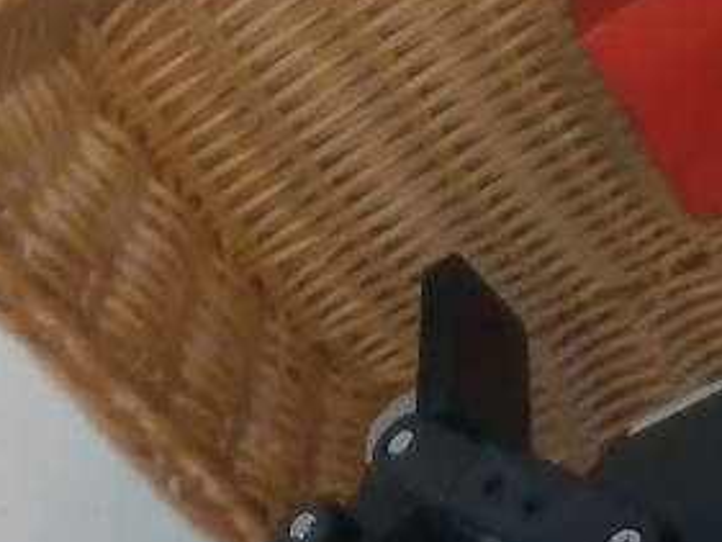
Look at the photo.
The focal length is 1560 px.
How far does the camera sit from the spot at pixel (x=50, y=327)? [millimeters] approximately 347 millimeters
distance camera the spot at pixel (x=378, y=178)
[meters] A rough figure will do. approximately 0.38 meters
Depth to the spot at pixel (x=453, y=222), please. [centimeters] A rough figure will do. approximately 39 centimeters
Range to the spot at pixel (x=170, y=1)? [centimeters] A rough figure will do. approximately 36 centimeters
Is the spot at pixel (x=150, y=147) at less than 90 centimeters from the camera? yes
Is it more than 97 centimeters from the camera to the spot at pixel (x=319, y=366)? no
